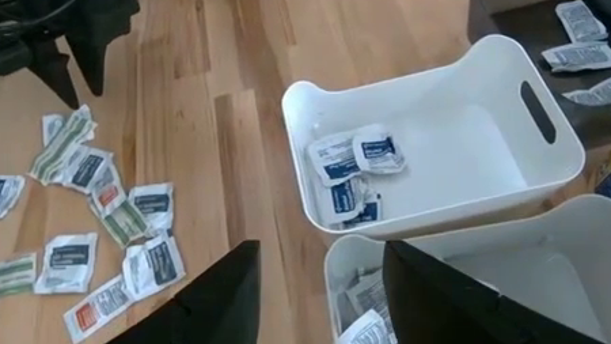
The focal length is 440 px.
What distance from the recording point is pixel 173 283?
1.227 ft

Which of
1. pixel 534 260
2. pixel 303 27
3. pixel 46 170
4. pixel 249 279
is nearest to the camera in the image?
pixel 249 279

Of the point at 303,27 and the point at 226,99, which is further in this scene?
the point at 303,27

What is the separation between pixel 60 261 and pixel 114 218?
2.44 inches

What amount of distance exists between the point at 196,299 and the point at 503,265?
0.327 metres

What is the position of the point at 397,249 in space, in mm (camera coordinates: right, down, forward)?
(20, 17, 99)

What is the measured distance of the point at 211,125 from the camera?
0.453 m

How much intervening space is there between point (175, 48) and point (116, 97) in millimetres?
91

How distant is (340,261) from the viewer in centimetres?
31.0

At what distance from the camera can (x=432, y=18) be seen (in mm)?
489

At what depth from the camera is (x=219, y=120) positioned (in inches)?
17.96

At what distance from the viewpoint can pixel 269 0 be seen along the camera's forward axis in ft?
1.760

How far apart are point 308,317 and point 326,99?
0.599 ft

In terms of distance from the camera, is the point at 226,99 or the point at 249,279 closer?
the point at 249,279

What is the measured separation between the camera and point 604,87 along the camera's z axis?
405 millimetres

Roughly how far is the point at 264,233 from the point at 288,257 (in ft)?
0.106

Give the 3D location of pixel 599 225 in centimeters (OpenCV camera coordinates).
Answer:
(19.4, 3.5, 29.7)

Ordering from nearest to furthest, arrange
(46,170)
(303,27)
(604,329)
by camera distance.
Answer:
1. (604,329)
2. (46,170)
3. (303,27)

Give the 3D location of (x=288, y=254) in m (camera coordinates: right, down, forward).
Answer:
(-0.015, 0.071, 0.376)

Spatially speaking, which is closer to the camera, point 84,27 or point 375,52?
point 84,27

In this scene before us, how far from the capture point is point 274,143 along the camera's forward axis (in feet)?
1.422

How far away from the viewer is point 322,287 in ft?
1.179

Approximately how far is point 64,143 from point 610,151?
0.507 m
